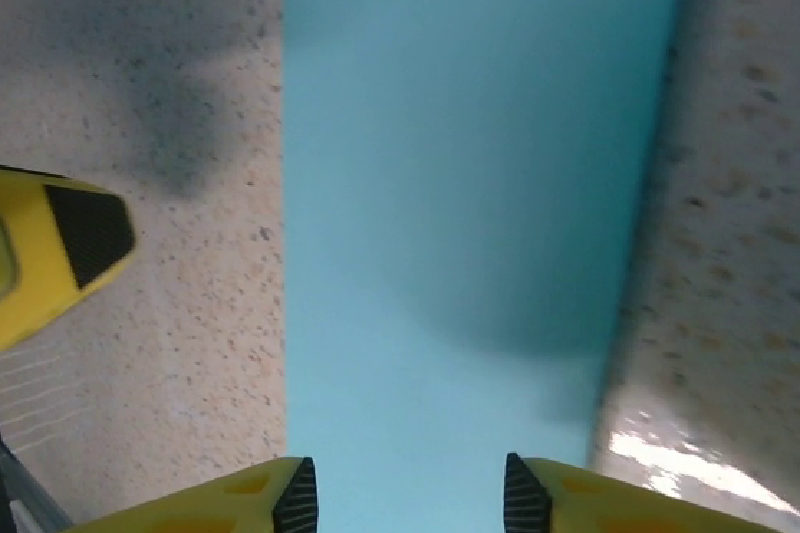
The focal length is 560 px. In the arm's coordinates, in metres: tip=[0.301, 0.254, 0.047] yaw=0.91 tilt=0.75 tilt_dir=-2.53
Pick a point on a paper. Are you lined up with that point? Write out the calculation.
Paper: pixel (473, 184)
Going straight down, the gripper lands at: (532, 400)
Gap right in the picture ~ -0.015 m
Gap up in the picture ~ 0.045 m
Picture right, in the arm's axes = (cos(yaw), sin(yaw)) = (cos(0.91), sin(0.91)) = (0.614, 0.790)
Picture up, in the arm's axes = (-sin(yaw), cos(yaw)) = (-0.790, 0.614)
Move = gap right * picture right + gap up * picture up = -0.015 * (0.614, 0.790) + 0.045 * (-0.790, 0.614) = (-0.045, 0.016) m
New position = tip + move = (0.301, 0.254) + (-0.045, 0.016) = (0.256, 0.270) m
Length of the move = sqrt((-0.045)**2 + 0.016**2) = 0.048 m
Lined up (within 0.02 m)? 0.048 >= 0.02, so no
